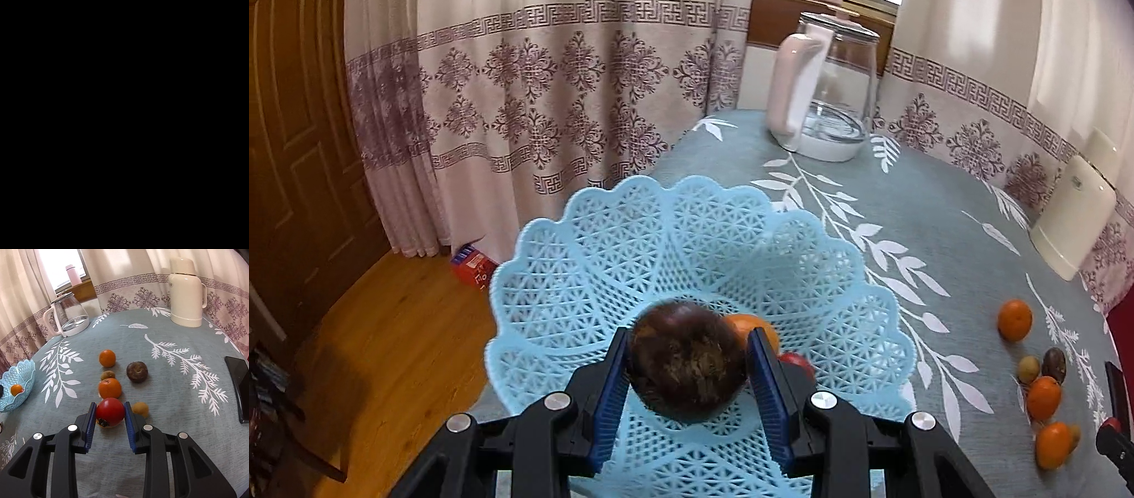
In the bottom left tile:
[request] Quick one: depth of the thermos at (186, 293)?
[reply] Around 236 millimeters
[request] Given the small fruit at (108, 375) and the orange at (16, 389), return the one farther from the camera.
[reply] The orange
[request] Can you estimate how wide the passion fruit at (137, 371) actually is?
[reply] Around 39 millimeters
[request] depth from camera for the passion fruit at (137, 371)
[reply] Around 207 millimeters
